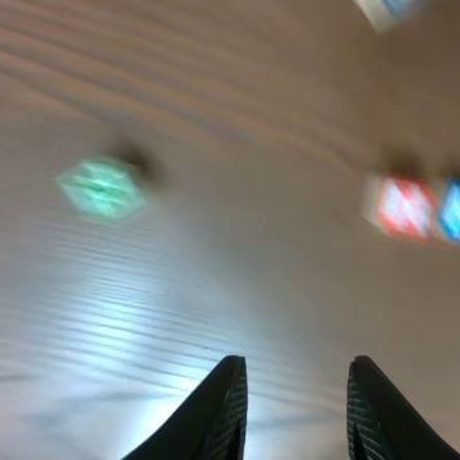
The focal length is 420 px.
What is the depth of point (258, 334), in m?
0.30
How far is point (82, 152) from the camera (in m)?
0.27
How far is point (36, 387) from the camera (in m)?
0.29
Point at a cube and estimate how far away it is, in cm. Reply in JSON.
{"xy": [99, 185], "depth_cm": 24.4}
